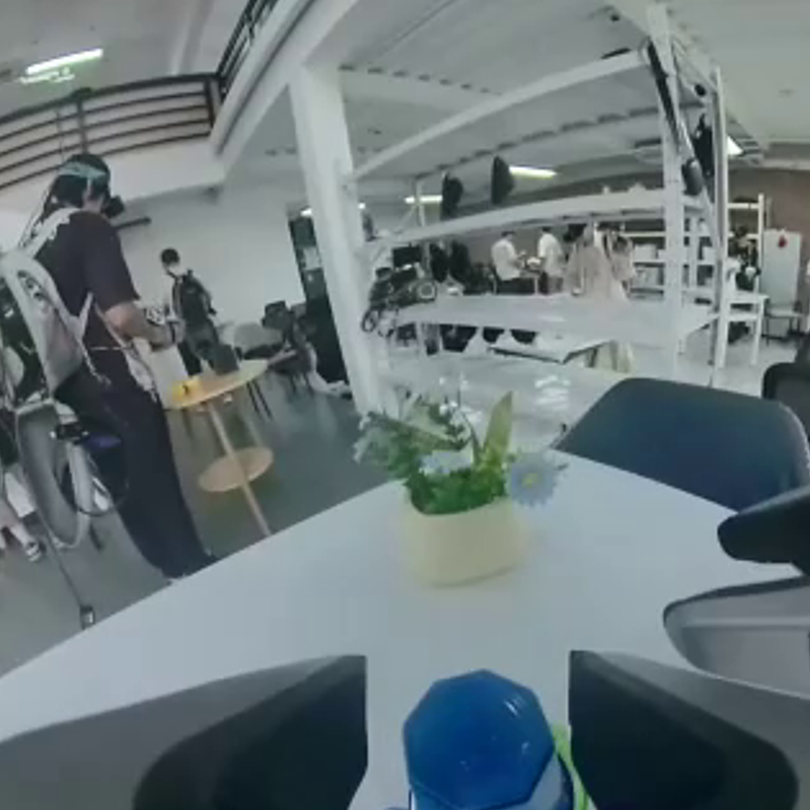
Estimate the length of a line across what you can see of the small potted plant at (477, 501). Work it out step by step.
Physical size ≈ 17.1 cm
Opposite edges: (433, 403), (507, 567)
Size in pixels = √((507 − 433)² + (567 − 403)²) = 180 px
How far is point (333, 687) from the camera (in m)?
0.075
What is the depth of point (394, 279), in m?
2.349
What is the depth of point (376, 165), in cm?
177.2
